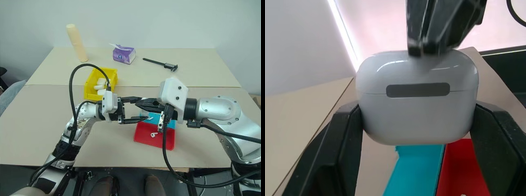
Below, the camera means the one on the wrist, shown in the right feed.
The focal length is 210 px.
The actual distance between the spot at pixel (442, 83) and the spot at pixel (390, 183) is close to 8 inches.
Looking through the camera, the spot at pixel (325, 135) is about 3 inches away.
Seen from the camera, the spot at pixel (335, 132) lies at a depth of 3 inches.
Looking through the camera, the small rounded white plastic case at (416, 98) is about 3 inches away.
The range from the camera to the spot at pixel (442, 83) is 3 inches.
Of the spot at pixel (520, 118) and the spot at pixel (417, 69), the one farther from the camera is the spot at pixel (520, 118).
